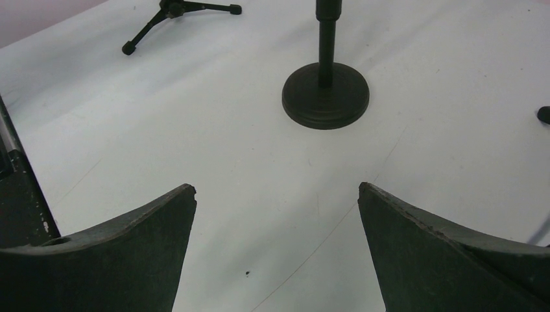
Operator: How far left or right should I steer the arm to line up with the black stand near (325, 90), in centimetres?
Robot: 6.0 centimetres to the right
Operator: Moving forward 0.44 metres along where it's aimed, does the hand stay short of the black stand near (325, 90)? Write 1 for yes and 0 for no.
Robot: 0
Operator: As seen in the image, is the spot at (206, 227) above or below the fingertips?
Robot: below
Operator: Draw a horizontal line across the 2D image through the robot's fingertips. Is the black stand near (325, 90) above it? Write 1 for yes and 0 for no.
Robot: 1
